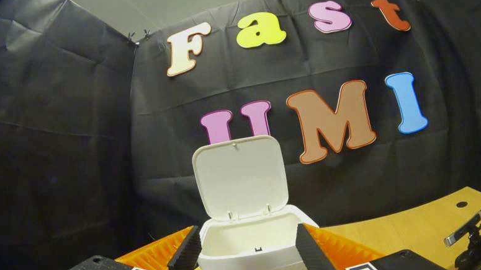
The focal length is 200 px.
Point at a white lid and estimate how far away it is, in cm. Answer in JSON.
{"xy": [239, 167], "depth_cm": 39.9}
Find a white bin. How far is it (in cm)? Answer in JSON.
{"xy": [253, 268], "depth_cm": 22.8}
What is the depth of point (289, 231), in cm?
38.3
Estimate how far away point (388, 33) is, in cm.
57.7
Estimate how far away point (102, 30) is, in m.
0.654
